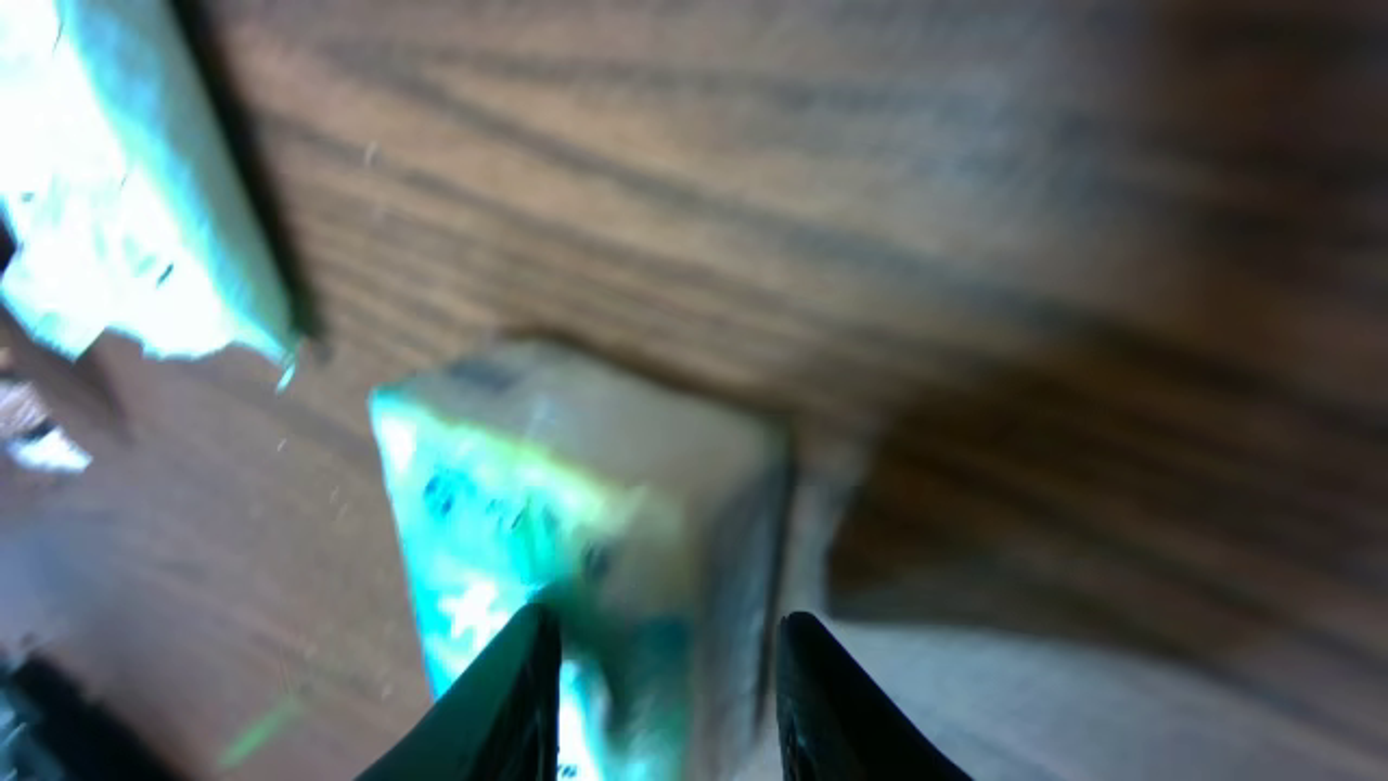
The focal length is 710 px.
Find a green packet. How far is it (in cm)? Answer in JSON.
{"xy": [586, 487], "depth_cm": 8.1}
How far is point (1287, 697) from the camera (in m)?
0.07
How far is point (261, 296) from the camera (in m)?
0.12
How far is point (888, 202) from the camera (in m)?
0.07
